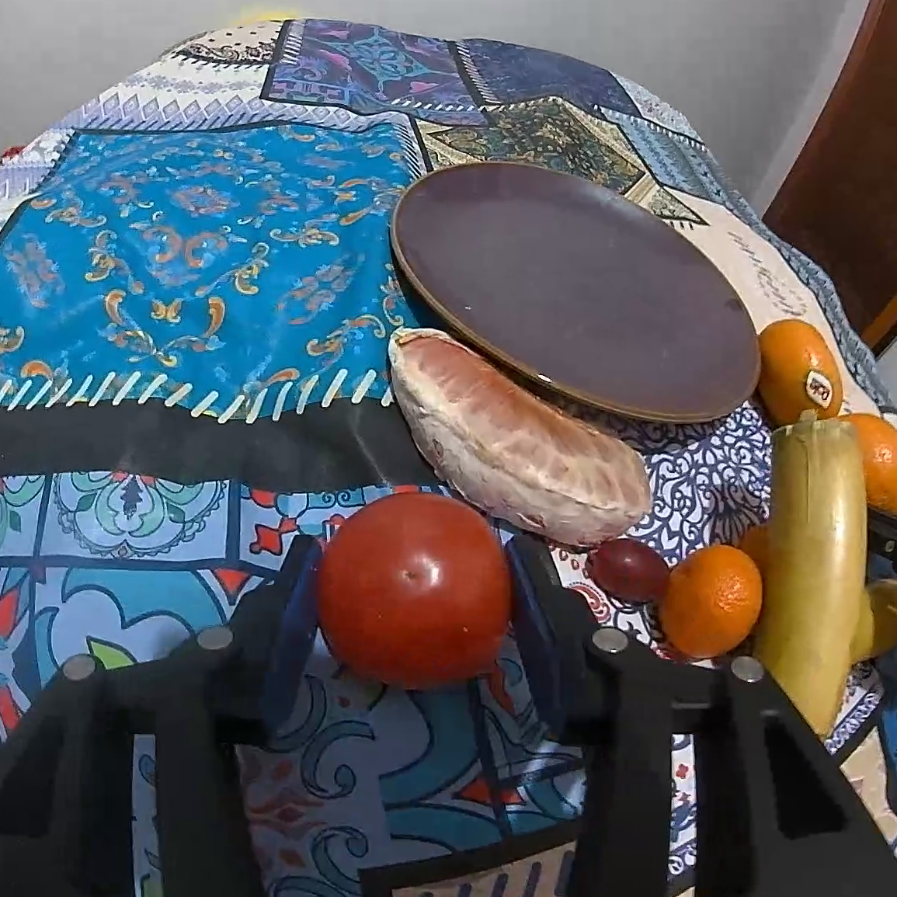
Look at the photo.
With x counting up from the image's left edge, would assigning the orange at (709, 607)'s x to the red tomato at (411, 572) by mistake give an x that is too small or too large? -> too large
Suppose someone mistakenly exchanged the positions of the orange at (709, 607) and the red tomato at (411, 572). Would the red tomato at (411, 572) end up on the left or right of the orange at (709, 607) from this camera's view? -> right
